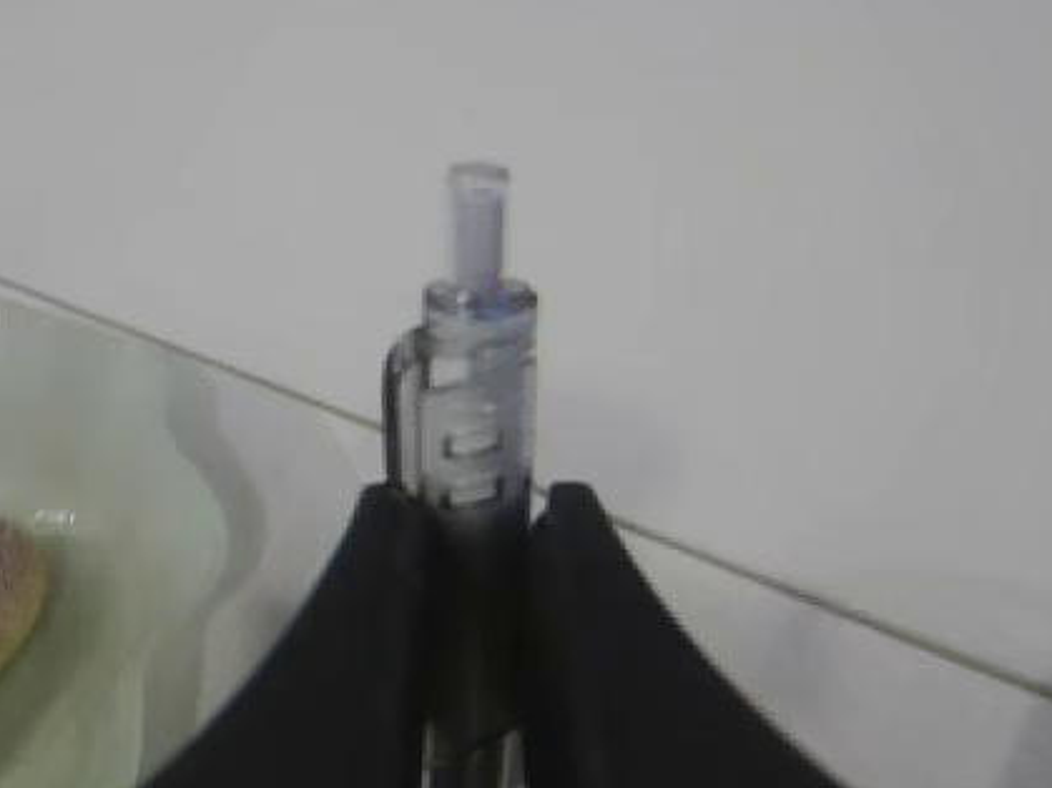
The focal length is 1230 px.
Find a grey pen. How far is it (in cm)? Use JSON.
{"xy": [458, 377], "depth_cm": 10.8}
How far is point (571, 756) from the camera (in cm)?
8.3
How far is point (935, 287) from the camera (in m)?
0.462
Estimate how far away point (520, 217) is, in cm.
50.5
